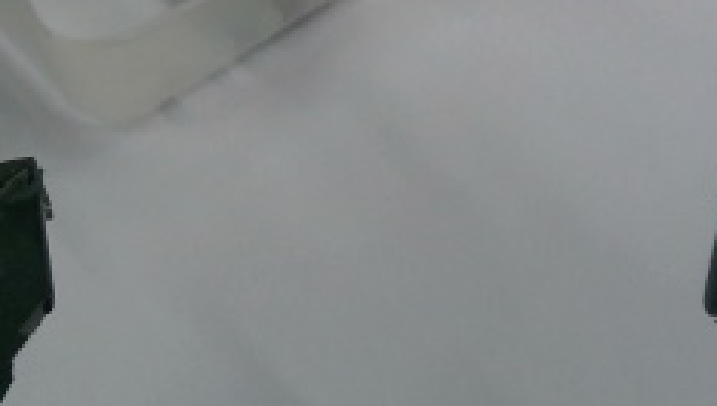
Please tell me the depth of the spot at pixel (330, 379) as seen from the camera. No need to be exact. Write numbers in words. eight inches
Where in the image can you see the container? (130, 35)
